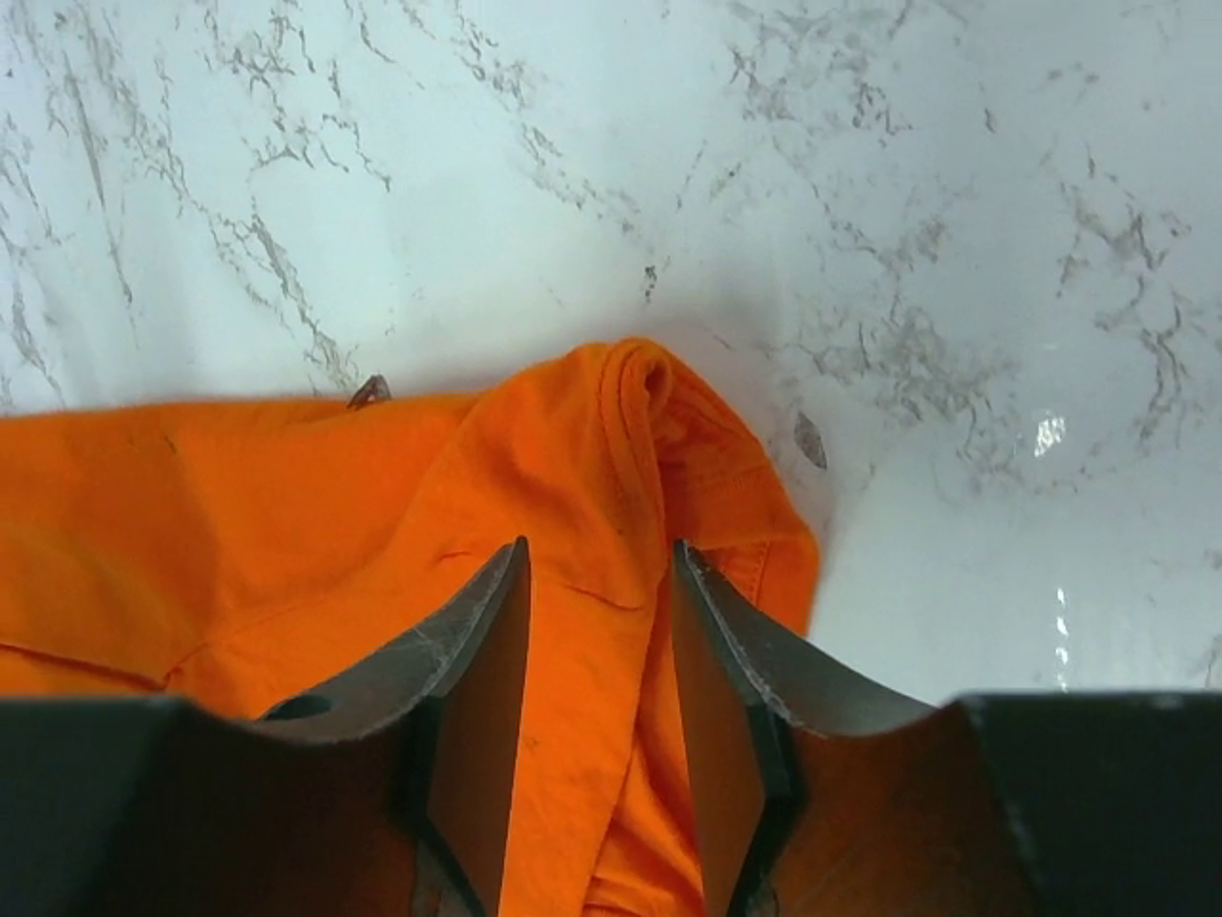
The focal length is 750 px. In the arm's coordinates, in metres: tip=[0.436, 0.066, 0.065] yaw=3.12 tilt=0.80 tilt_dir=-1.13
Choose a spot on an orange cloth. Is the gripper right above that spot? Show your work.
Orange cloth: at (210, 553)
Spot straight below the gripper: (632, 541)
Offset right in the image ~ -0.170 m
Offset up in the image ~ -0.030 m
Image right, in the arm's axes = (cos(yaw), sin(yaw)) = (cos(3.12), sin(3.12)) = (-1.000, 0.022)
Image up, in the arm's axes = (-sin(yaw), cos(yaw)) = (-0.022, -1.000)
Move = offset right * image right + offset up * image up = -0.170 * (-1.000, 0.022) + (-0.030) * (-0.022, -1.000) = (0.171, 0.026) m
Goal = tip + move = (0.436, 0.066) + (0.171, 0.026) = (0.607, 0.092) m
Distance to move = sqrt(0.171**2 + 0.026**2) = 0.173 m
Lined up (within 0.02 m)? 0.173 >= 0.02, so no
